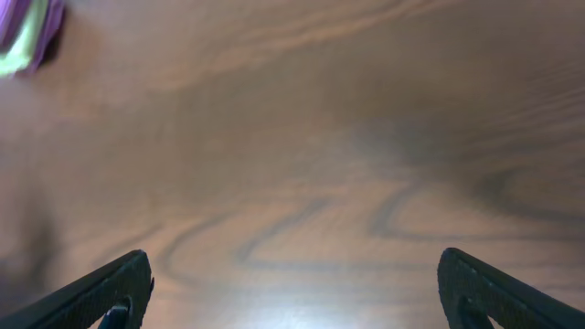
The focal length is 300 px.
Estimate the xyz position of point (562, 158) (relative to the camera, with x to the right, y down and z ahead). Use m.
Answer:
(0.219, -0.004, 0.236)

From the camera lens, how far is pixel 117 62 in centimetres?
44.3

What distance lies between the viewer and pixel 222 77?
37.1 cm

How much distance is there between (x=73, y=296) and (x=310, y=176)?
0.800 ft

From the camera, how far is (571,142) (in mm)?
237

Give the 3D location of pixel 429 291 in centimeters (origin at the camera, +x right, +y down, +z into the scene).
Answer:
(11.4, 10.6, 24.1)

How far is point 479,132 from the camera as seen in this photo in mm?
260

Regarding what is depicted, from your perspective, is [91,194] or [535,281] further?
[91,194]

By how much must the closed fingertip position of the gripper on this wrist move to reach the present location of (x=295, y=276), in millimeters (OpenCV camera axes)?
(6, 72, 184)

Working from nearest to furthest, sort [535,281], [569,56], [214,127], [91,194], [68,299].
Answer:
[68,299]
[535,281]
[569,56]
[214,127]
[91,194]

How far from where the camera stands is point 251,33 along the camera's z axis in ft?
1.23

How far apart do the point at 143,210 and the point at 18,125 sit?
1.051ft

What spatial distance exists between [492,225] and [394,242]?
0.08m

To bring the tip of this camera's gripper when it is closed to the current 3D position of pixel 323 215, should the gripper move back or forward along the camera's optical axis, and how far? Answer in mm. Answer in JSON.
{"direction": "forward", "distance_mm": 191}

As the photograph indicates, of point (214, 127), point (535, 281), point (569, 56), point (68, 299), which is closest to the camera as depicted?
point (68, 299)

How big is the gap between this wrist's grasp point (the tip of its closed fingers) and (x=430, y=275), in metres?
0.20

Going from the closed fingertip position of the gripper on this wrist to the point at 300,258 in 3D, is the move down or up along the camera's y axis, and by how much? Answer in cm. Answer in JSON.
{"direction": "down", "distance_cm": 5.5}

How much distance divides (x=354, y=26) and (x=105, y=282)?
0.34 m

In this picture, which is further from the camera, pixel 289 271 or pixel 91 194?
pixel 91 194

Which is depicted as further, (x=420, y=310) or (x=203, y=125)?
(x=203, y=125)

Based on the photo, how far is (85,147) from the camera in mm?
417

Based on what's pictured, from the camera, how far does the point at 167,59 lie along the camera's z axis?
410 millimetres

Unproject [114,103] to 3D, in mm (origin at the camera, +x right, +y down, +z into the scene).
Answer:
(-251, -85, 422)

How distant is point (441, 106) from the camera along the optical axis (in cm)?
27.7

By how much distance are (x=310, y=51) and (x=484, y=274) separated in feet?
1.02

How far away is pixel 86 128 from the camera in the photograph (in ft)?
1.40

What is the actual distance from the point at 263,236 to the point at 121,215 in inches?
7.65
